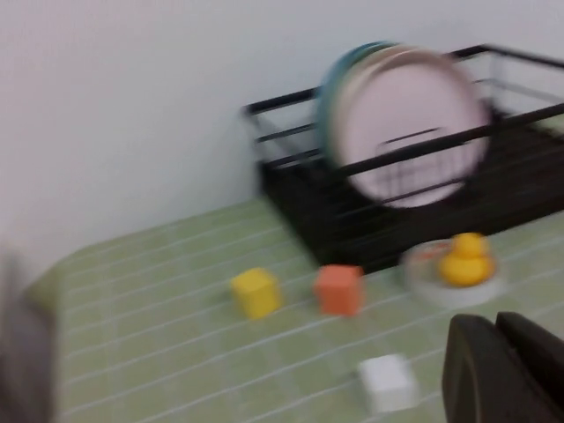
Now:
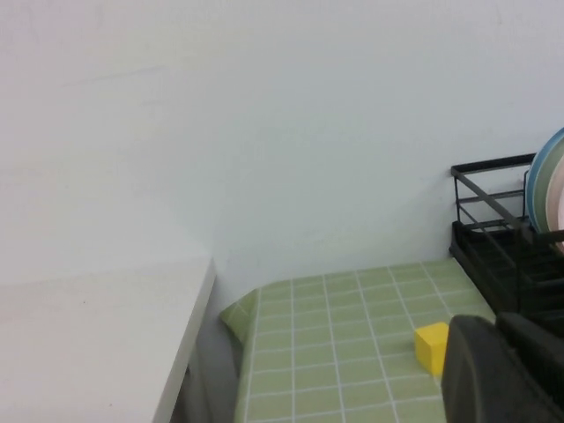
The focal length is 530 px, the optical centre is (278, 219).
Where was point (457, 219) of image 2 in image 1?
[260, 158]
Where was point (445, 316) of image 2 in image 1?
[261, 259]
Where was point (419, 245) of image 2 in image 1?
[229, 188]
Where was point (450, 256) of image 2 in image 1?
[258, 193]
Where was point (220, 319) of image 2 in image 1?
[24, 300]
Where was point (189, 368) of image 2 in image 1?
out of view
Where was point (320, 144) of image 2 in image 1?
[106, 92]
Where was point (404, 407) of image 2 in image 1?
[229, 358]
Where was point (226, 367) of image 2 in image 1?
[42, 348]
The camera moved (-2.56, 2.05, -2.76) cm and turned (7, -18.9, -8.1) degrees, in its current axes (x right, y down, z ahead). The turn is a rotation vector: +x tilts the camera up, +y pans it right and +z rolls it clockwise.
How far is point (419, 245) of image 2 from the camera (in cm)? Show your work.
Same point in image 1: (229, 188)
Lens distortion: small
Without the rotation = (229, 188) rotated by (-7, 18.9, 8.1) degrees = (406, 259)
Parallax in y = 259 - 245 = 14 px
Pixels from centre = 259 - 219 = 40 px
Depth = (focal length · move down - pixels from centre · move ahead) / parallax = (530 · 2.05 - 40 · (-2.76)) / 14 = (1086.5 - (-110.4)) / 14 = 1196.9 / 14 = 85.5 cm
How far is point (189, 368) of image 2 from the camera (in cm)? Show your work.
Same point in image 1: out of view, so can't triangulate
Estimated depth ≈ 89.0 cm
